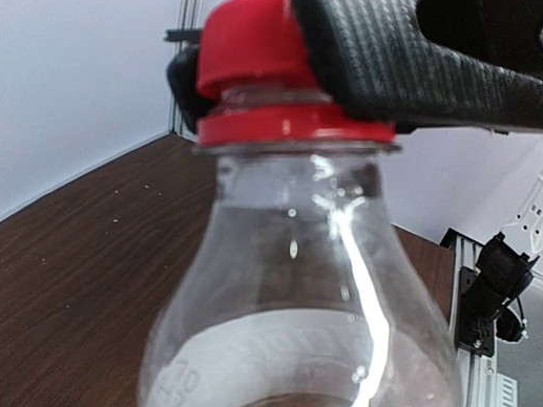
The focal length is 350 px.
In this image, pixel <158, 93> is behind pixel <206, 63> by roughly 0.740 m.
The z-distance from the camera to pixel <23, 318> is 0.352 m.
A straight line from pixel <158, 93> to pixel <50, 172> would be 0.322 m long.
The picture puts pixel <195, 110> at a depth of 0.058 m.
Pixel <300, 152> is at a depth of 0.052 m.
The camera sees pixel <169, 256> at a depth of 0.497 m.
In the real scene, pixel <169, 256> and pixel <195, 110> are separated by 0.468 m, point to point.
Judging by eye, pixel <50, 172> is 0.578 m from the camera.
